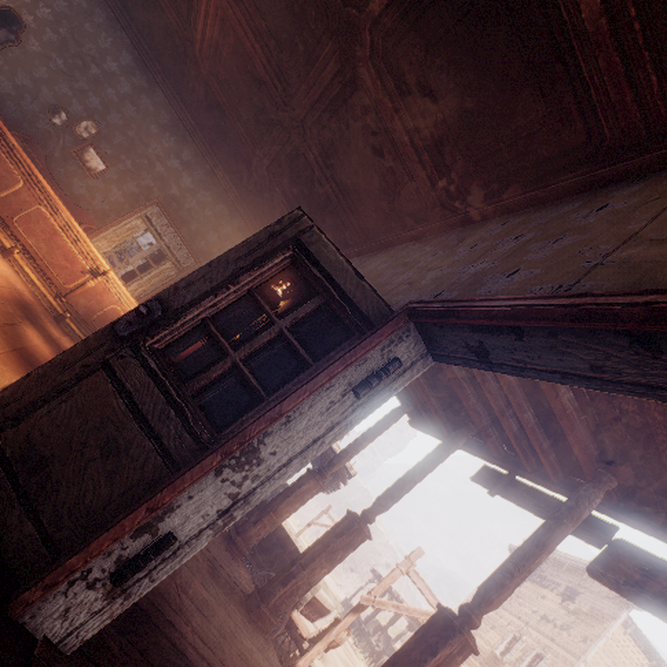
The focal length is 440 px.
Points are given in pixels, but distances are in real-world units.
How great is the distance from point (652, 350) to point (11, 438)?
103 inches

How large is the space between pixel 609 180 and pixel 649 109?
1.27 feet

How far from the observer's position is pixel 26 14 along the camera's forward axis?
8135 mm

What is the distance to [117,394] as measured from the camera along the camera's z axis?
2180mm

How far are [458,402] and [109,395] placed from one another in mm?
5215

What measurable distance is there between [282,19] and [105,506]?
498 centimetres

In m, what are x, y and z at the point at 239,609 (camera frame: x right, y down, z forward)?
(-1.03, 3.03, 4.66)

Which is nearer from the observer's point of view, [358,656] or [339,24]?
[339,24]

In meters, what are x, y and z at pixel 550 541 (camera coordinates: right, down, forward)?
(1.95, 1.87, 3.90)

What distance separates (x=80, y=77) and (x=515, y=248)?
932 centimetres

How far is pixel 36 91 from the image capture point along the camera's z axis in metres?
8.22

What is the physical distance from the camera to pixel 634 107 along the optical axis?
8.49 ft

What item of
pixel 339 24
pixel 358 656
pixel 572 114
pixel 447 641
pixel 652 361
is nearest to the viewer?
pixel 652 361

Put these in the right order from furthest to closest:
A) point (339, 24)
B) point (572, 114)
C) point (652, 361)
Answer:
point (339, 24), point (572, 114), point (652, 361)

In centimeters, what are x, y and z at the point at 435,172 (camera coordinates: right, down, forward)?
(95, -150, 421)

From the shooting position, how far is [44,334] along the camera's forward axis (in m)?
4.98

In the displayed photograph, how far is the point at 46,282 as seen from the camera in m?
5.98

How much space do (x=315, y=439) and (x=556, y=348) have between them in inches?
46.0

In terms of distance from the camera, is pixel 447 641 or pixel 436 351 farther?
pixel 447 641

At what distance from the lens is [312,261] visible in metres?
2.55

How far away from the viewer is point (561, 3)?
2594 mm

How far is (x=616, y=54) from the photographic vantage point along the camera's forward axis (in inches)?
99.0

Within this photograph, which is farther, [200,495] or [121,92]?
[121,92]
